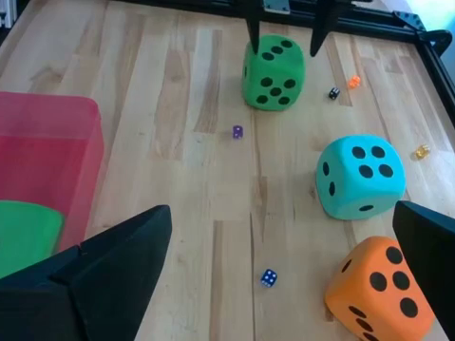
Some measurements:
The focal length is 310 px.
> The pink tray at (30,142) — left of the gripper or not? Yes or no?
yes
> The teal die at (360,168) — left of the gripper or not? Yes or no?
no
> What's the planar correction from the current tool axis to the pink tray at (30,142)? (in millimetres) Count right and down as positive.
(-288, 45)
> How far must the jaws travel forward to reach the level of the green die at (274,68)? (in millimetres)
333
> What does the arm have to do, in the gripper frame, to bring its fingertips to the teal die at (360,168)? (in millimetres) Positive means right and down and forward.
(99, 65, 226)
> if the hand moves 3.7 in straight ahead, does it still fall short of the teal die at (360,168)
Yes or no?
yes
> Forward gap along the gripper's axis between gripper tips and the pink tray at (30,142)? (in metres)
0.261
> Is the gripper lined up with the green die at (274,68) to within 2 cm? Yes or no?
no
